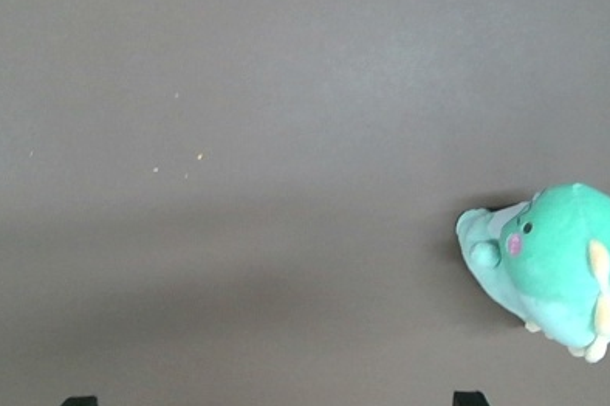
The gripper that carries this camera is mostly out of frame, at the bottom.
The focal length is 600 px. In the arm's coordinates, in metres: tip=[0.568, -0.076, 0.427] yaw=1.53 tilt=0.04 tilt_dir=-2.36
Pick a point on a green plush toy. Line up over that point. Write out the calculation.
Green plush toy: pixel (555, 258)
Going straight down, the gripper lands at: (314, 209)
Gap right in the image ≈ 0.172 m
Gap up in the image ≈ -0.015 m
Image right, in the arm's axes = (cos(yaw), sin(yaw)) = (cos(1.53), sin(1.53)) = (0.041, 0.999)
Image up, in the arm's axes = (-sin(yaw), cos(yaw)) = (-0.999, 0.041)
Move = gap right × image right + gap up × image up = 0.172 × (0.041, 0.999) + (-0.015) × (-0.999, 0.041) = (0.022, 0.171) m
New position = tip + move = (0.568, -0.076) + (0.022, 0.171) = (0.590, 0.095) m
Length of the move = √(0.022² + 0.171²) = 0.172 m
Lined up before the move (within 0.02 m)? 0.172 ≥ 0.02, so no
